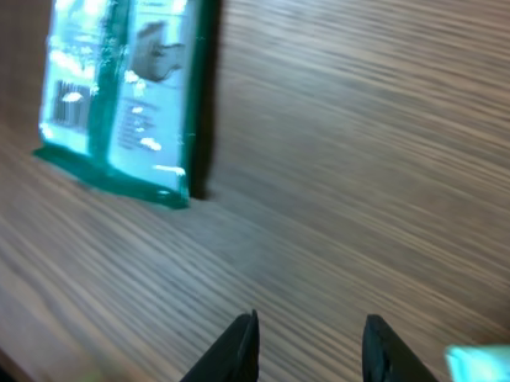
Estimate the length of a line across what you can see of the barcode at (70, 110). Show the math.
Real size ~ 3.0 cm
Endpoints: (67, 127), (75, 84)
Size in pixels = sqrt((75 - 67)**2 + (127 - 84)**2) = 44 px
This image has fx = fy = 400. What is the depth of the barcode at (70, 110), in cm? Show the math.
Distance from the camera = focal length * real size / size in pixels = 400 * 3.0 / 44 = 27.3 cm
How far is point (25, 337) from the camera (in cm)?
35.7
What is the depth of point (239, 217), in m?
0.235
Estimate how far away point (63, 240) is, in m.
0.315
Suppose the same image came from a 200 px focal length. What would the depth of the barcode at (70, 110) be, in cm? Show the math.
Distance from the camera = focal length * real size / size in pixels = 200 * 3.0 / 44 = 13.6 cm
